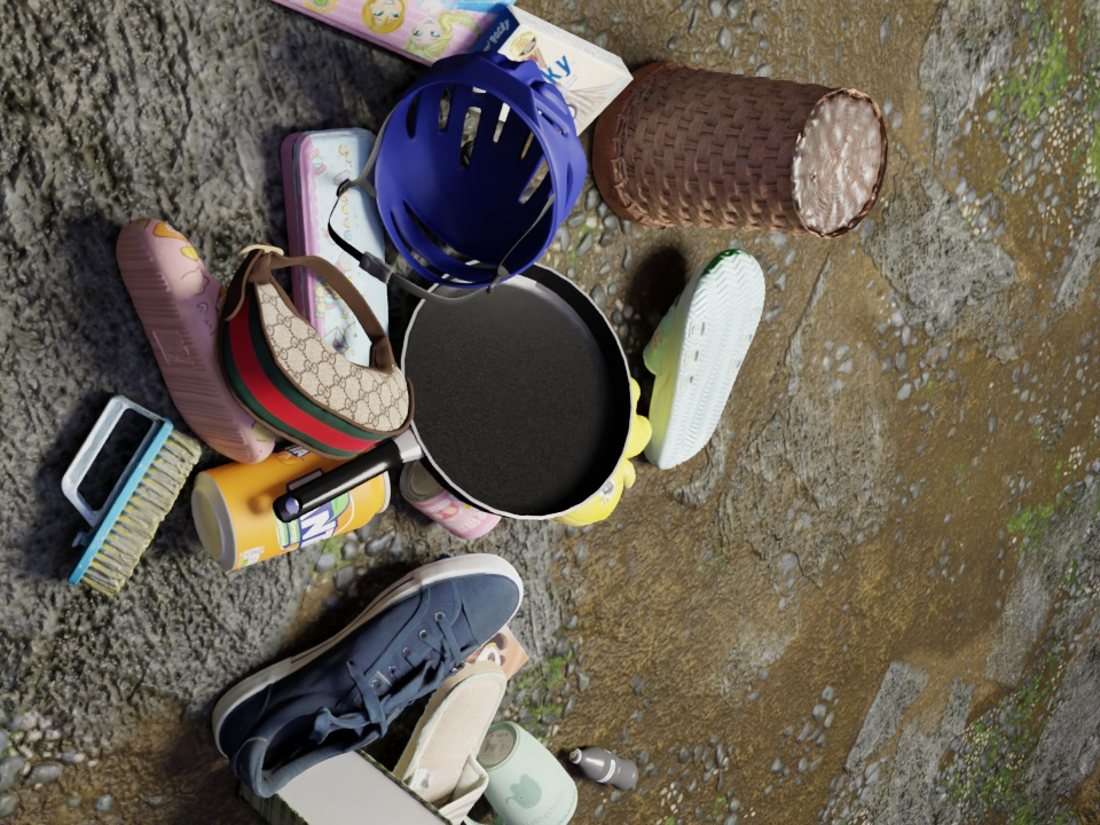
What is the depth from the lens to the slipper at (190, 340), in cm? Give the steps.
Opposite edges: (145, 217), (245, 462)
Real size parallel to the image plane ≈ 19.1 cm
Size in pixels = √((245 − 145)² + (462 − 217)²) = 265 px
Focal length ≈ 1050 px
Distance = focal length × real size / size in pixels = 1050 × 19.1 / 265 = 75.7 cm
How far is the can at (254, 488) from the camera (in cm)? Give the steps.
Opposite edges: (195, 528), (388, 474)
Real size parallel to the image plane ≈ 15.8 cm
Size in pixels = √((388 − 195)² + (528 − 474)²) = 200 px
Distance = focal length × real size / size in pixels = 1050 × 15.8 / 200 = 83.0 cm
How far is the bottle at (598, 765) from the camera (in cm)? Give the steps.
Opposite edges: (567, 753), (637, 779)
Real size parallel to the image plane ≈ 8.5 cm
Size in pixels = √((637 − 567)² + (779 − 753)²) = 75 px
Distance = focal length × real size / size in pixels = 1050 × 8.5 / 75 = 119.0 cm
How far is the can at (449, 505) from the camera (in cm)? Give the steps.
Opposite edges: (401, 471), (489, 532)
Real size parallel to the image plane ≈ 9.5 cm
Size in pixels = √((489 − 401)² + (532 − 471)²) = 107 px
Distance = focal length × real size / size in pixels = 1050 × 9.5 / 107 = 93.2 cm
